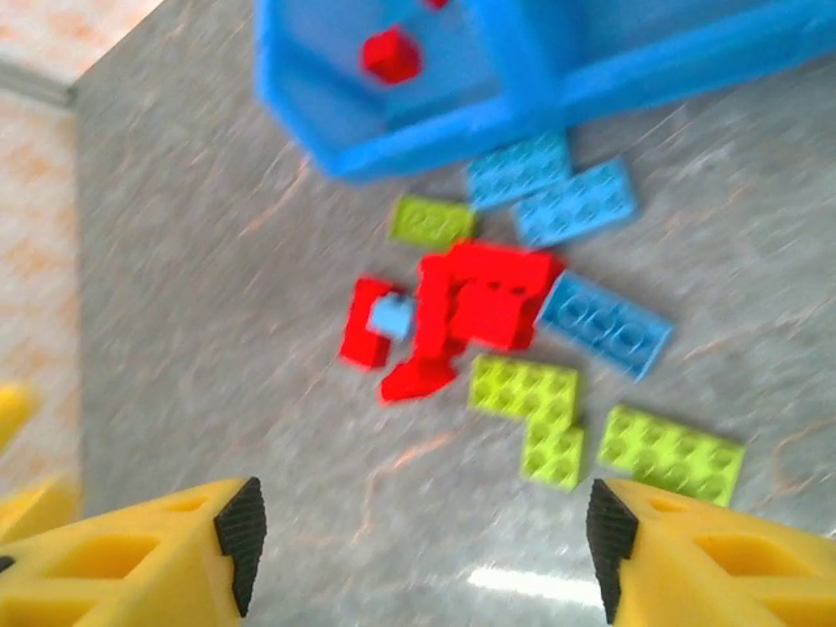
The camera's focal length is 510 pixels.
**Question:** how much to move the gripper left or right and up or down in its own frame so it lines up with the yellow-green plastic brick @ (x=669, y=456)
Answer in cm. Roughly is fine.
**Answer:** 13 to the right / 11 down

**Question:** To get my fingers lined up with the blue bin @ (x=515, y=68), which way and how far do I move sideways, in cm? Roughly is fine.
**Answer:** 4 to the right

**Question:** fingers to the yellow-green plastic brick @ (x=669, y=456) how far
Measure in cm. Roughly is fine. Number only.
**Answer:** 21

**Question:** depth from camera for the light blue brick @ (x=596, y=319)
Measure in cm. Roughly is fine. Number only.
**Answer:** 27

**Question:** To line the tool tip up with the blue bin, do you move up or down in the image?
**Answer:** up

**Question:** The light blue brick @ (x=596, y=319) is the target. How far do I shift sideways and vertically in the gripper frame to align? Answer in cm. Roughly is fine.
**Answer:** 9 to the right / 5 down

